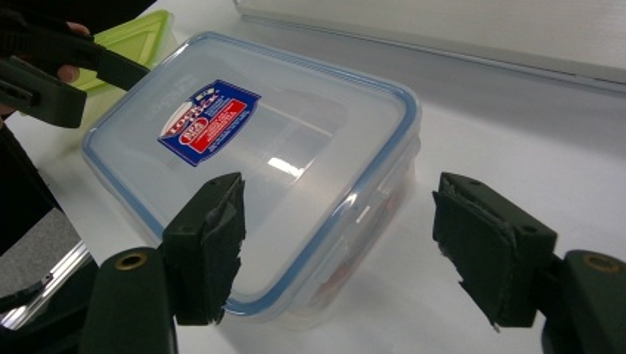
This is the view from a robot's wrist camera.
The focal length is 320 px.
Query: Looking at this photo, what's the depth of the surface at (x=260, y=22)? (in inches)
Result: Maybe 13.9 in.
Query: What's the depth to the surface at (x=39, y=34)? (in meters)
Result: Its depth is about 0.217 m.
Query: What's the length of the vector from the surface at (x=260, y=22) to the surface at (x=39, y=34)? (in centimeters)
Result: Roughly 20.2 cm in a straight line.
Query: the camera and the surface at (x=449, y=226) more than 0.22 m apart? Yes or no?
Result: no
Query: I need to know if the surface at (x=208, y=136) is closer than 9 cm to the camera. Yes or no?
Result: no
